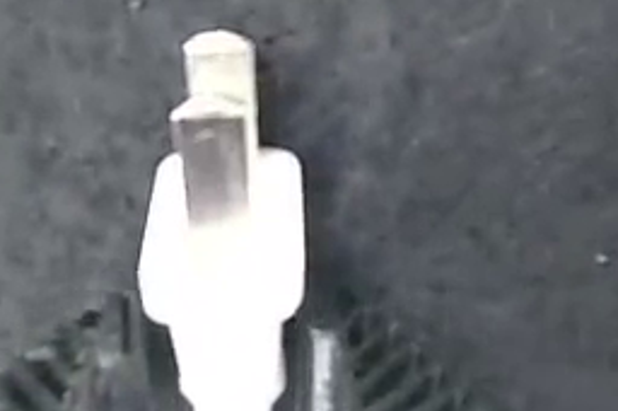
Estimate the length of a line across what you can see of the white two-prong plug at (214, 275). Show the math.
Physical span ≈ 1.6 cm
Edges: (138, 269), (301, 283)
Span in the image = √((301 - 138)² + (283 - 269)²) = 164 px
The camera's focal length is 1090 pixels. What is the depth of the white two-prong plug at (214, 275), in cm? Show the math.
Depth = focal length × physical span / span in the image = 1090 × 1.6 / 164 = 10.6 cm
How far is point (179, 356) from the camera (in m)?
0.109
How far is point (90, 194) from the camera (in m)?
0.112
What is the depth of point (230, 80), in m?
0.104
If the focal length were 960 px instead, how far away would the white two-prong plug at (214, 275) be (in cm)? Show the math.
Depth = focal length × physical span / span in the image = 960 × 1.6 / 164 = 9.4 cm
